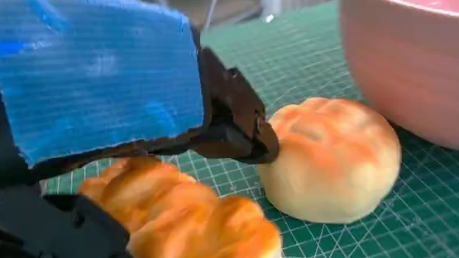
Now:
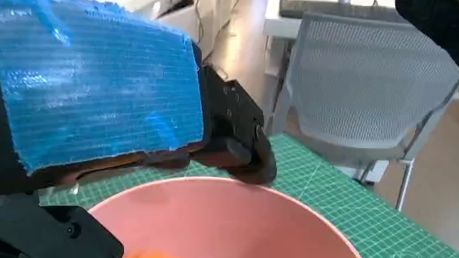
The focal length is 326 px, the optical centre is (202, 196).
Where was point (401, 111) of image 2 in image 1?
out of view
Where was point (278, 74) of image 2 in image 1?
out of view
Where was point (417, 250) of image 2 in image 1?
out of view
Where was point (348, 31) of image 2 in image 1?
out of view
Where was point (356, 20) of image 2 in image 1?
out of view
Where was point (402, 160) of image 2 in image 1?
out of view
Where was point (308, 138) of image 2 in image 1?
out of view
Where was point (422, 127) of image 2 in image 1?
out of view
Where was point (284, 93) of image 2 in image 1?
out of view
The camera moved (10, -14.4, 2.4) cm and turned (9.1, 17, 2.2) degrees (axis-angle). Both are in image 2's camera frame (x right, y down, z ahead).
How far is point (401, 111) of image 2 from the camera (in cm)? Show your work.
Match in image 1: out of view, so can't triangulate
Depth ≈ 87.4 cm
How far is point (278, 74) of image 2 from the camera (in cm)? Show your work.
Match in image 1: out of view, so can't triangulate
Depth ≈ 104.0 cm
